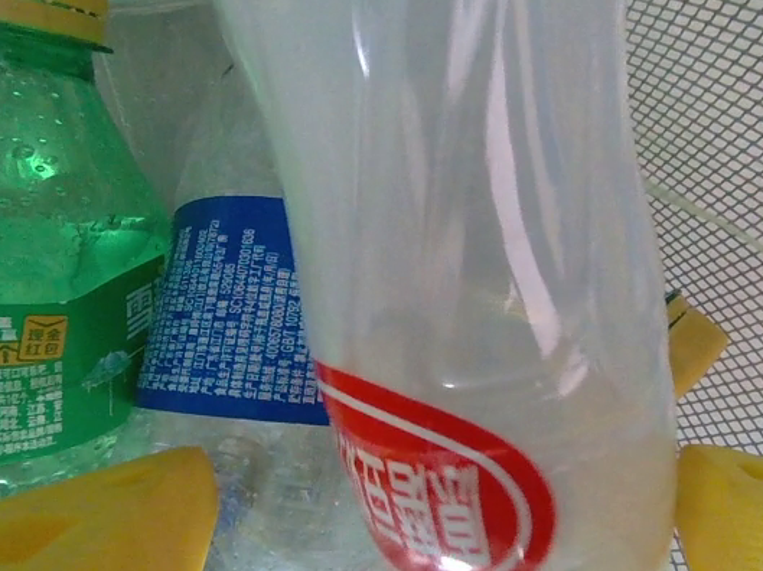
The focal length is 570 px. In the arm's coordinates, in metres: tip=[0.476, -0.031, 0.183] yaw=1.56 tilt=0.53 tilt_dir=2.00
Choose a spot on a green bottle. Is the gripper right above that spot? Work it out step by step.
Green bottle: pixel (51, 281)
Where the gripper would land: (442, 475)
Offset right in the picture ~ -0.056 m
Offset up in the picture ~ 0.029 m
Picture right, in the arm's axes = (cos(yaw), sin(yaw)) = (cos(1.56), sin(1.56)) = (0.011, 1.000)
Picture up, in the arm's axes = (-sin(yaw), cos(yaw)) = (-1.000, 0.011)
Move = offset right * picture right + offset up * picture up = -0.056 * (0.011, 1.000) + 0.029 * (-1.000, 0.011) = (-0.030, -0.056) m
Target = tip + move = (0.476, -0.031) + (-0.030, -0.056) = (0.446, -0.087) m
Distance to move = sqrt((-0.030)**2 + (-0.056)**2) = 0.064 m
Lined up (within 0.02 m)? 0.064 >= 0.02, so no
